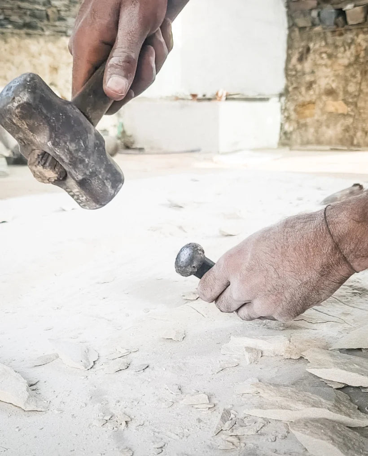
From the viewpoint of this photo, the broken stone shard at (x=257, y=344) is 114.6 cm away.
